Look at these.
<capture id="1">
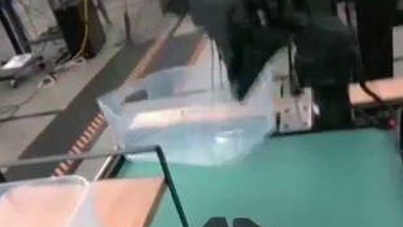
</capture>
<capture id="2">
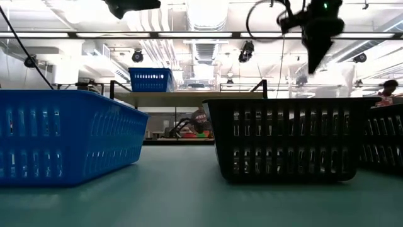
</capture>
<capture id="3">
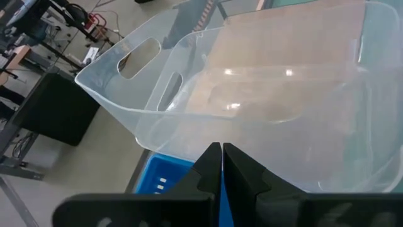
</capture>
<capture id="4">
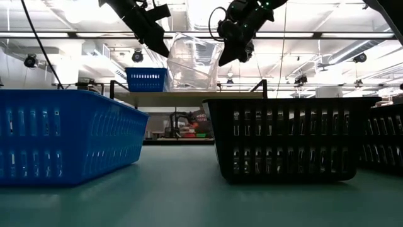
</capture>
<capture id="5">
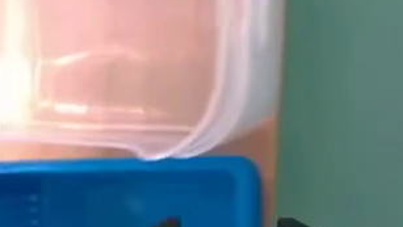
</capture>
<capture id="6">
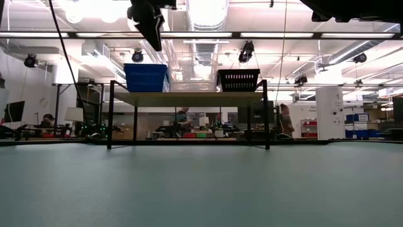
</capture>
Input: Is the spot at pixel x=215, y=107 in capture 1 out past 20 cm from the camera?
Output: yes
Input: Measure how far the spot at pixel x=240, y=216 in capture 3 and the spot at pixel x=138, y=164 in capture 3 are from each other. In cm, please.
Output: 166.0
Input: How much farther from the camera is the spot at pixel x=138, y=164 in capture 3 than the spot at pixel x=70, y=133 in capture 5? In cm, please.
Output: 134.1
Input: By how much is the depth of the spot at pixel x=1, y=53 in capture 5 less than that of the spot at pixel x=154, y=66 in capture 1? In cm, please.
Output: 343.0
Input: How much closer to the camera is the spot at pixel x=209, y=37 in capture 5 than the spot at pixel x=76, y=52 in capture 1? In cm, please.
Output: 427.0
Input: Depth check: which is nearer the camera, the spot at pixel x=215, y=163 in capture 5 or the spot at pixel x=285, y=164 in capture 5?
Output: spot at pixel x=215, y=163 in capture 5
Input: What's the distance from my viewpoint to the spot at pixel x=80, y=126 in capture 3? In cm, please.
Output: 214.2
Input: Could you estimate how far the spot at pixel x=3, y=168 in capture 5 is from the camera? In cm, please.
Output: 22.6
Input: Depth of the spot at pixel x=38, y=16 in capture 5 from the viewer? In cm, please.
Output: 29.0
